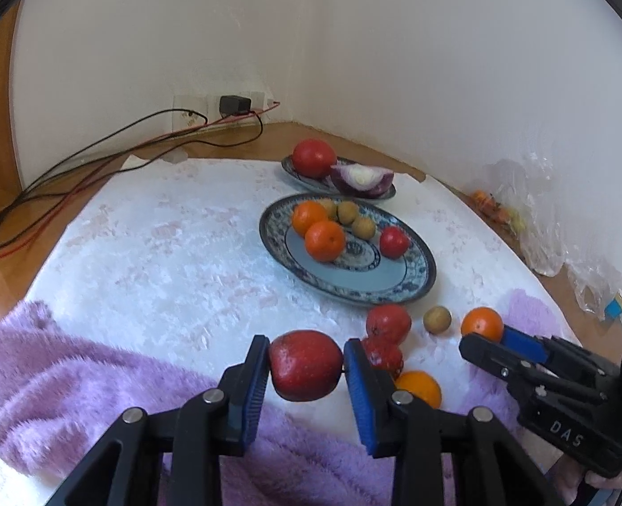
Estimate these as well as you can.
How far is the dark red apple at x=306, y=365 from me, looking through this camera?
9.9 cm.

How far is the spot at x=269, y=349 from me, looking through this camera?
10.7 cm.

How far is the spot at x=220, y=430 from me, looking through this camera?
6.2 cm.

